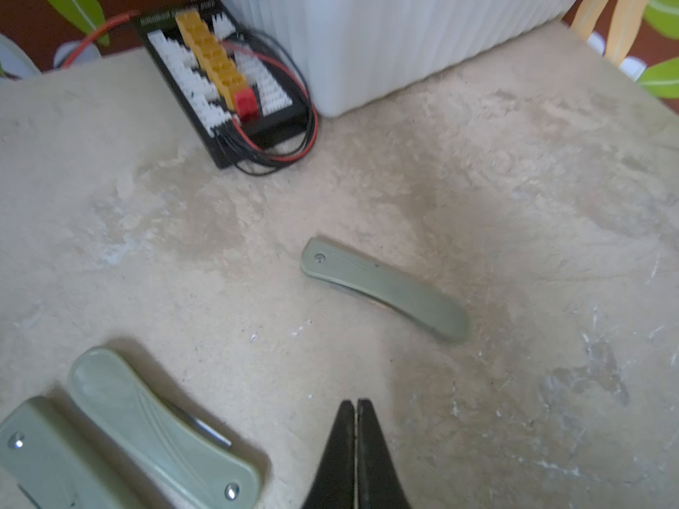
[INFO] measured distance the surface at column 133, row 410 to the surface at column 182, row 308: 2 inches
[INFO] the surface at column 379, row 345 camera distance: 6 inches
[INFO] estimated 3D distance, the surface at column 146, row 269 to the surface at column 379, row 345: 5 inches
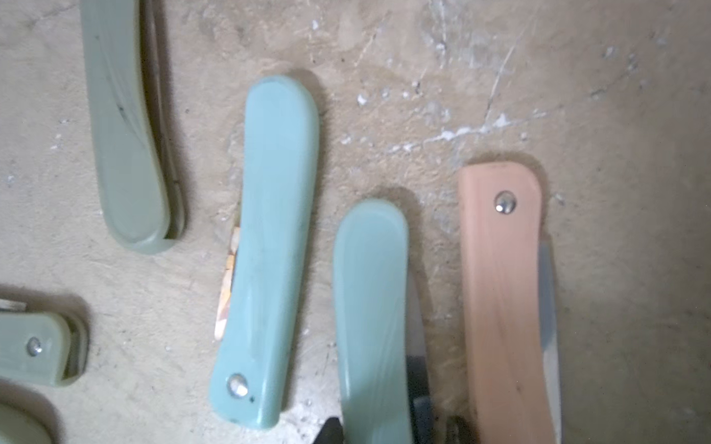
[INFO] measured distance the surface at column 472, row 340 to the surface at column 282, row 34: 4 inches
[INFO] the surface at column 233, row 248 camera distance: 5 inches
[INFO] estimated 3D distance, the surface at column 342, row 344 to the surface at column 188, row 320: 2 inches
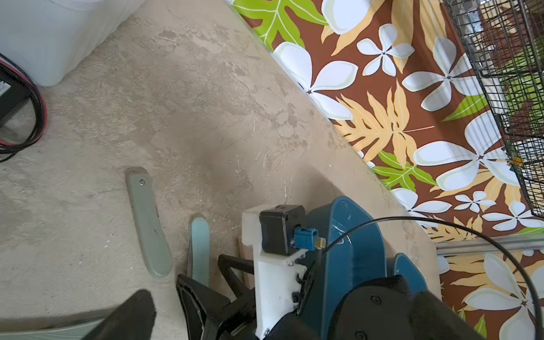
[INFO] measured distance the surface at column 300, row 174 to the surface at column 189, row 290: 11 inches
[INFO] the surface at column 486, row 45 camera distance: 16 inches
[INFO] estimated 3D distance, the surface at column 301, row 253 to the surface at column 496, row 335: 34 inches
